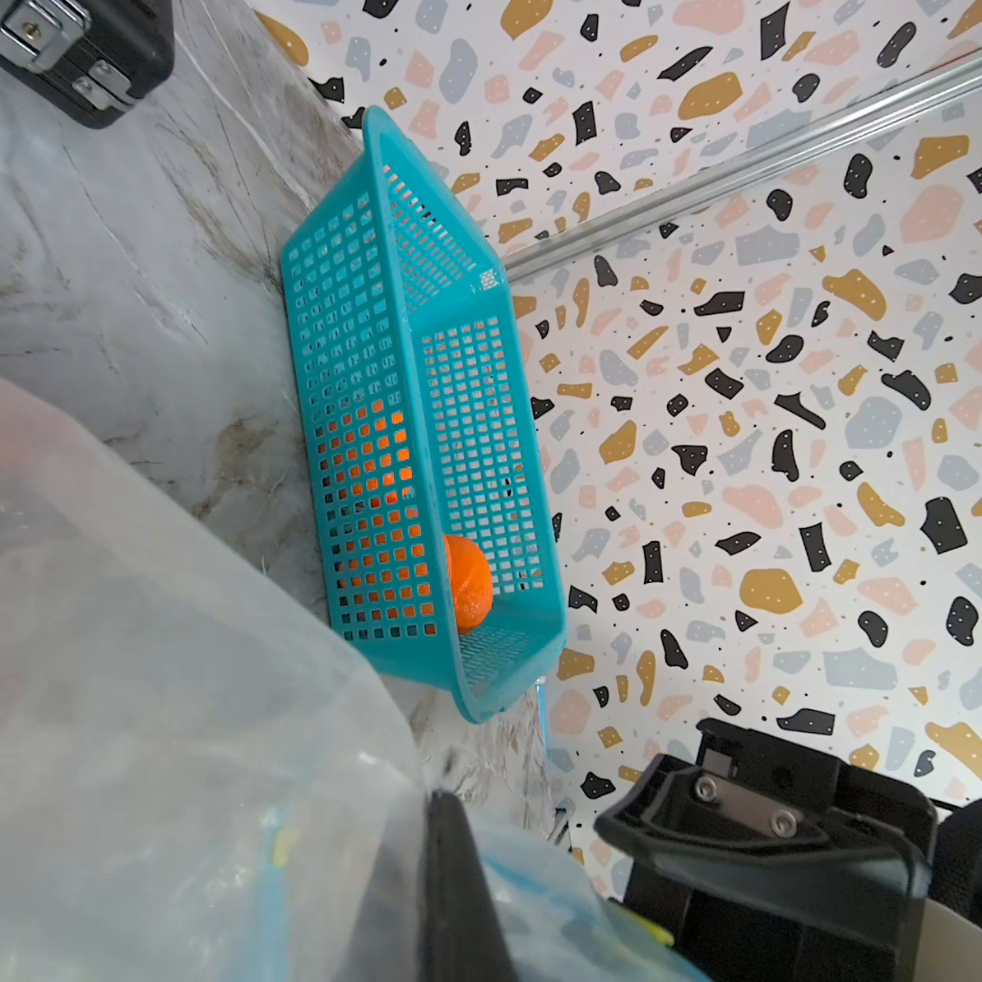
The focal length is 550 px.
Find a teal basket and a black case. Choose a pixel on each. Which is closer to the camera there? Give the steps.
Teal basket: at (422, 452), depth ≈ 31.1 cm
Black case: at (109, 68), depth ≈ 23.5 cm
Comparison: 23.5 < 31.1
Closer: black case
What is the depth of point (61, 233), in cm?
24.6
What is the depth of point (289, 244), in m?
0.378
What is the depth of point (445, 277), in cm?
50.6
